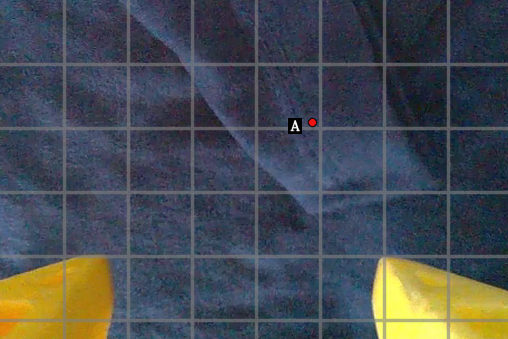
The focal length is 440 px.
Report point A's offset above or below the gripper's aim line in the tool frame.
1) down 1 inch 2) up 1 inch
2

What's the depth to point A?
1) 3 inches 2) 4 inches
2

